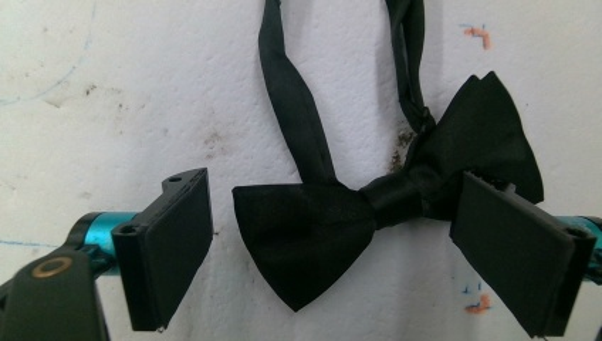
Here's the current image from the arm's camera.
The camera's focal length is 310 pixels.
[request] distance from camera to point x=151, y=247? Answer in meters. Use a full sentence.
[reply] The depth of point x=151, y=247 is 0.063 meters.
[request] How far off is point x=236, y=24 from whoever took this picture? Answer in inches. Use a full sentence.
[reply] The camera sees point x=236, y=24 at a depth of 4.8 inches.
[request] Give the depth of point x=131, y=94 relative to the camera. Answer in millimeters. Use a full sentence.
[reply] The distance from the camera to point x=131, y=94 is 122 millimeters.
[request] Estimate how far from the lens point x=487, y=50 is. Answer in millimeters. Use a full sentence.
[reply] Point x=487, y=50 appears at a camera distance of 117 millimeters.
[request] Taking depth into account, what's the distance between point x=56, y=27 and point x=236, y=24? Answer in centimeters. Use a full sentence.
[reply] In the real scene, point x=56, y=27 and point x=236, y=24 are separated by 7.5 centimeters, point to point.
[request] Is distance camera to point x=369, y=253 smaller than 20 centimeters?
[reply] Yes.
